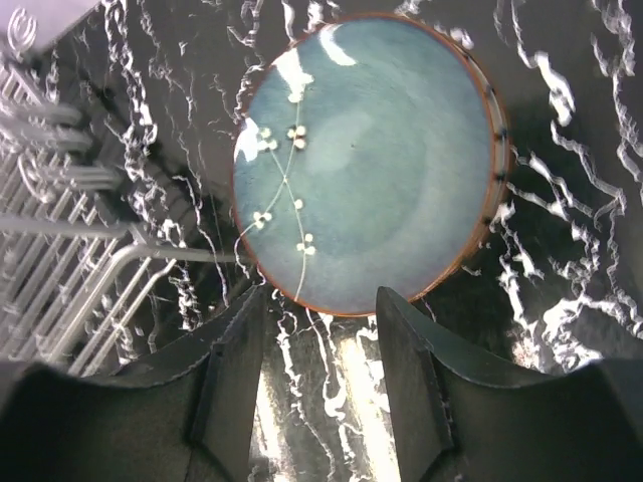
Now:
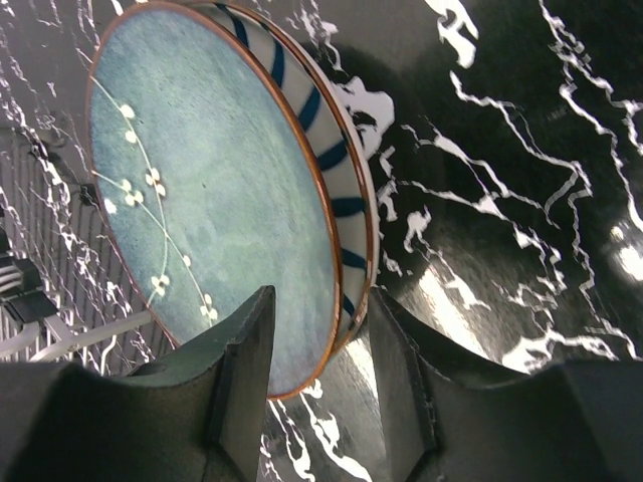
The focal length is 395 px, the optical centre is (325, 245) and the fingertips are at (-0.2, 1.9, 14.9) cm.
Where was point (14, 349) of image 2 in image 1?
[99, 236]
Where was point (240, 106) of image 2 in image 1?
[428, 97]
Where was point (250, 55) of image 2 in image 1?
[470, 66]
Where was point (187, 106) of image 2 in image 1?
[367, 88]
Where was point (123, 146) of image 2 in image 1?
[282, 102]
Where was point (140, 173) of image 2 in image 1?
[285, 126]
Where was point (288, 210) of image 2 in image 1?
[436, 173]
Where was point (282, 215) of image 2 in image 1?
[427, 175]
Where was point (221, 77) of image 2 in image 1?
[421, 75]
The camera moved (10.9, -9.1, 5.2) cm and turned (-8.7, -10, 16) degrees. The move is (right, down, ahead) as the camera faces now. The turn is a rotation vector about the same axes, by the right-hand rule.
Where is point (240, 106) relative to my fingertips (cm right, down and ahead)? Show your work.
Match in image 1: (428, 97)
Lens distortion: small
Without the rotation = (428, 97) rotated by (8.7, 10, -16) degrees = (455, -24)
Disparity in x = 455 - 240 = 215 px
Pixels from centre = 455 - 325 = 130 px
Depth = (focal length * move right - pixels from centre * move ahead) / disparity = (395 * 10.9 - 130 * 5.2) / 215 = (4305.5 - 676) / 215 = 3629.5 / 215 = 16.9 cm
Right of the camera = (x - centre x) * depth / focal length = (240 - 325) * 16.9 / 395 = -3.6 cm
Down from the camera = (y - centre y) * depth / focal length = (106 - 245) * 16.9 / 395 = -5.9 cm
Offset = (right, down, depth) - fingertips = (-3.6, -5.9, 16.9) - (-0.2, 1.9, 14.9) = (-3.4, -7.8, 2.0) cm
Between the fingers? no
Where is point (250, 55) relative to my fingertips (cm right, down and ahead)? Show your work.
Match in image 1: (470, 66)
Lens distortion: small
Without the rotation = (470, 66) rotated by (8.7, 10, -16) degrees = (496, -81)
Disparity in x = 496 - 250 = 246 px
Pixels from centre = 496 - 325 = 171 px
Depth = (focal length * move right - pixels from centre * move ahead) / disparity = (395 * 10.9 - 171 * 5.2) / 246 = (4305.5 - 889.2) / 246 = 3416.3 / 246 = 13.9 cm
Right of the camera = (x - centre x) * depth / focal length = (250 - 325) * 13.9 / 395 = -2.6 cm
Down from the camera = (y - centre y) * depth / focal length = (55 - 245) * 13.9 / 395 = -6.7 cm
Offset = (right, down, depth) - fingertips = (-2.6, -6.7, 13.9) - (-0.2, 1.9, 14.9) = (-2.4, -8.6, -1.0) cm
Between the fingers? no
